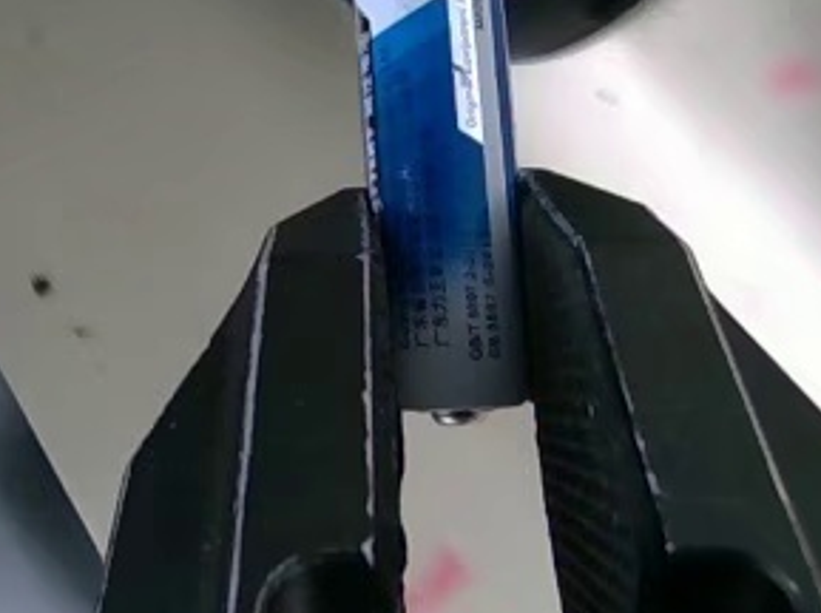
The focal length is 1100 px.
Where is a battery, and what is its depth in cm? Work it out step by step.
Position in the image: (441, 157)
Opposite edges: (368, 144), (513, 133)
Size in pixels = √((513 - 368)² + (144 - 133)²) = 145 px
Real size ≈ 1.2 cm
Depth = focal length × real size / size in pixels = 1100 × 1.2 / 145 = 9.1 cm
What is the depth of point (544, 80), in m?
0.162
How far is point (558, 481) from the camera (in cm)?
8.0
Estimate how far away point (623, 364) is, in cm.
6.8
